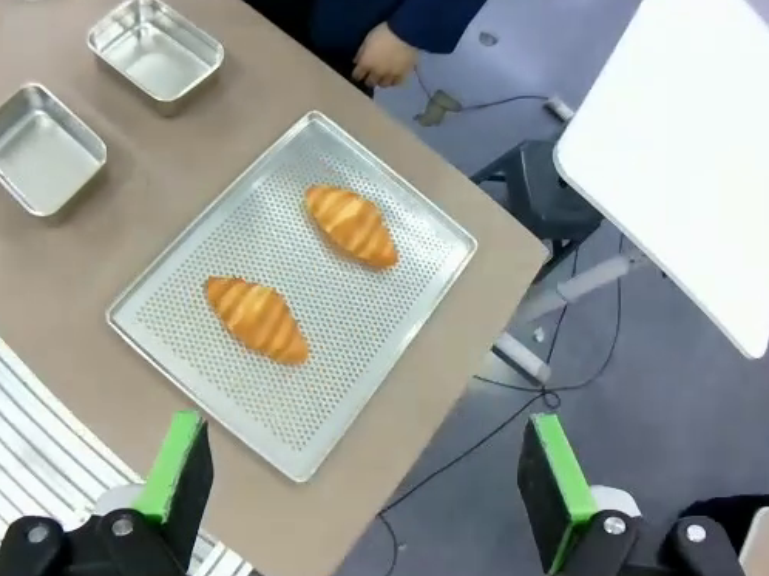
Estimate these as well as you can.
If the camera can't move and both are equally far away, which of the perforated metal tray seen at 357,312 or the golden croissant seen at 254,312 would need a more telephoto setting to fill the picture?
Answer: The golden croissant.
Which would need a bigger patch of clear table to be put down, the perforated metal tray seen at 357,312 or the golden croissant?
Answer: The perforated metal tray.
